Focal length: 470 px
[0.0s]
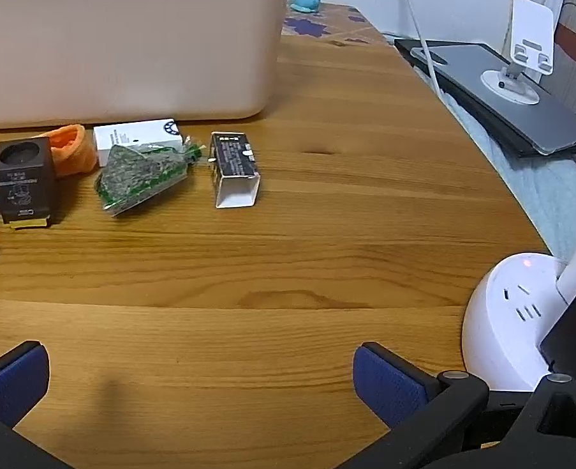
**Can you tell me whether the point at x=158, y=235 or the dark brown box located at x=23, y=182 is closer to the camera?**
The dark brown box located at x=23, y=182.

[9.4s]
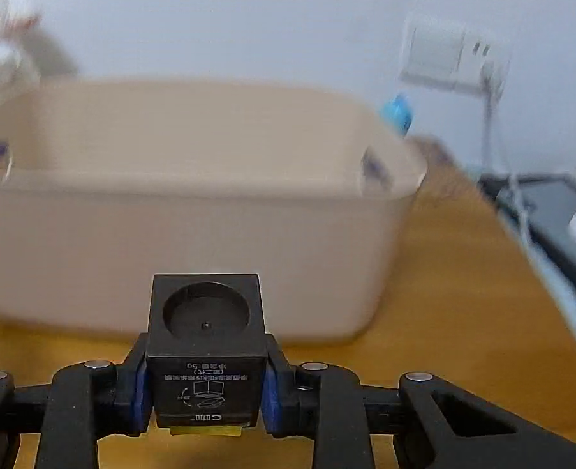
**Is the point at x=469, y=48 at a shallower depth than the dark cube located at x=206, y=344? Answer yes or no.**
No.

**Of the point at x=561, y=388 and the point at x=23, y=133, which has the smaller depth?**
The point at x=561, y=388.

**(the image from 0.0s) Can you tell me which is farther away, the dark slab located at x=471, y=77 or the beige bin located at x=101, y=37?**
The dark slab.

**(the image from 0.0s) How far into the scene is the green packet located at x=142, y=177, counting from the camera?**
About 10.1 in.

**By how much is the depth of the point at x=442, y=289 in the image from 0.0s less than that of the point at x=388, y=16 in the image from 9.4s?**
13.1 in.

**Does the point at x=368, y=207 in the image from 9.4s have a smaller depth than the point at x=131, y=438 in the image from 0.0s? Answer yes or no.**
No.

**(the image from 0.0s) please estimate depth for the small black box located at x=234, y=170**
About 11.0 in.

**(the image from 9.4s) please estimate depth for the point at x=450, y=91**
About 25.9 in.

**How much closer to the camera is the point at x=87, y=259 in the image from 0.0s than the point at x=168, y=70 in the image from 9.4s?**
15.0 in.

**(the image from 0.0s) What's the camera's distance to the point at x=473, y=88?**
About 24.3 in.

